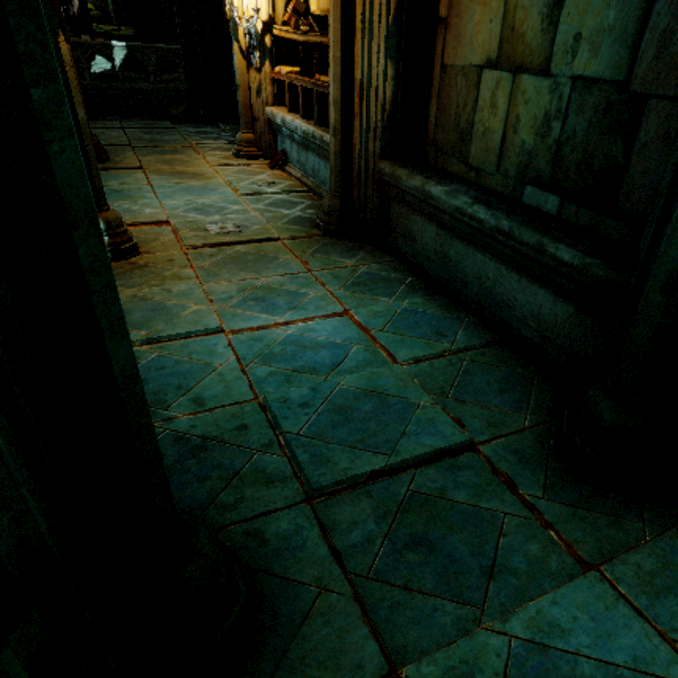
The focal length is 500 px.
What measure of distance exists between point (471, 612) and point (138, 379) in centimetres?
156

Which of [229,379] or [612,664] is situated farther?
[229,379]

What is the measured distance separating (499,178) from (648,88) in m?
1.45

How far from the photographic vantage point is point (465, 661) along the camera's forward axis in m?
1.68

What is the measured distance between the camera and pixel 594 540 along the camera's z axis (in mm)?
2168

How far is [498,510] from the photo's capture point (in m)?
2.38

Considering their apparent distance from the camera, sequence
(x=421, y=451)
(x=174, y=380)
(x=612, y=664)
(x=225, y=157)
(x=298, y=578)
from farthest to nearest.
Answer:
(x=225, y=157) > (x=174, y=380) > (x=421, y=451) > (x=298, y=578) > (x=612, y=664)

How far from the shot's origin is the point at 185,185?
24.7 feet

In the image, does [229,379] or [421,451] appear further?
[229,379]

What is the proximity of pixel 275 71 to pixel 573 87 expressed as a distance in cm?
585

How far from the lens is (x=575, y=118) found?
353 centimetres

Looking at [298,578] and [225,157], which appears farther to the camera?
[225,157]

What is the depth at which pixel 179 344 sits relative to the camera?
3734mm

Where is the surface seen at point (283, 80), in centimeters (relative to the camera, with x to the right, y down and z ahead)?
(-83, -403, 857)

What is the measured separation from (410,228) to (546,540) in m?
3.72

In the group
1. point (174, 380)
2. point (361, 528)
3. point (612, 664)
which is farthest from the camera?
point (174, 380)

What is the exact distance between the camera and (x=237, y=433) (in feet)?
9.43

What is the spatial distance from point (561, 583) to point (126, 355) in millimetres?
1937

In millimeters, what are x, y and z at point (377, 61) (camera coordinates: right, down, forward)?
(391, -2569, 4991)

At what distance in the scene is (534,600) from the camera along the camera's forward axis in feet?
6.26

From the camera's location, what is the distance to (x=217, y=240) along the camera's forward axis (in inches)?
217

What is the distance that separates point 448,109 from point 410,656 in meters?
4.65

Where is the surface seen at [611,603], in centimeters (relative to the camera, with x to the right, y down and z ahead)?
(112, 109, 185)
